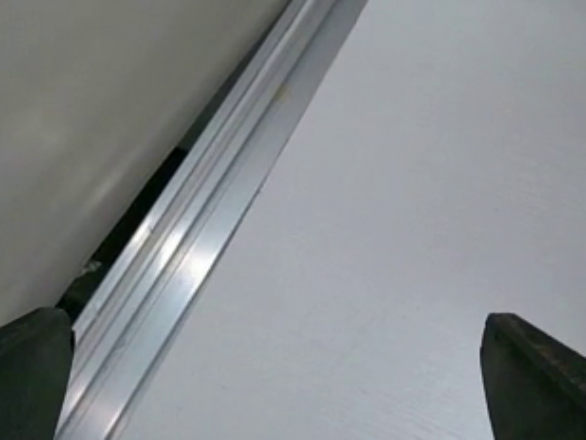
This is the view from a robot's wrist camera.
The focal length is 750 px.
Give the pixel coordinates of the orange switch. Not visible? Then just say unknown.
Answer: unknown
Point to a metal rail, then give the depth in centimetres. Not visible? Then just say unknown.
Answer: [220, 200], 52.0 centimeters
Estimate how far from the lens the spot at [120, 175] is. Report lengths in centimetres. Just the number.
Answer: 53.0
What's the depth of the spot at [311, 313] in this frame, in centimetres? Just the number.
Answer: 46.4
